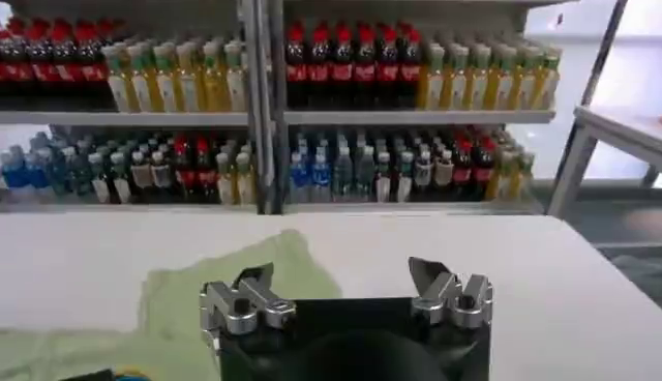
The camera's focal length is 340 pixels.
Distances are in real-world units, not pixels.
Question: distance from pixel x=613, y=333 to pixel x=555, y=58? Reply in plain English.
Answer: A straight line from pixel x=613, y=333 to pixel x=555, y=58 would be 1.038 m long.

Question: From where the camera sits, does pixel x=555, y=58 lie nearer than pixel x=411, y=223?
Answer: No.

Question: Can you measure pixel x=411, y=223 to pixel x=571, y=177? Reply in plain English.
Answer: Pixel x=411, y=223 and pixel x=571, y=177 are 0.857 m apart.

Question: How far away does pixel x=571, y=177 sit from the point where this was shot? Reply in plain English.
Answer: The distance from the camera to pixel x=571, y=177 is 1.030 m.

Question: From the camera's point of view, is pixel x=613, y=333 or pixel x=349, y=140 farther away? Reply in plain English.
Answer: Of pixel x=349, y=140 and pixel x=613, y=333, the camera is farther from pixel x=349, y=140.

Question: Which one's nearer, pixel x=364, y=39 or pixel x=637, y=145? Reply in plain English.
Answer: Comparing how far pixel x=364, y=39 and pixel x=637, y=145 are from the camera, the nearer is pixel x=637, y=145.

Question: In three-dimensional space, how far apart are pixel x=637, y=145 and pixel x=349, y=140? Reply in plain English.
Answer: distance from pixel x=637, y=145 to pixel x=349, y=140 is roughly 0.831 m

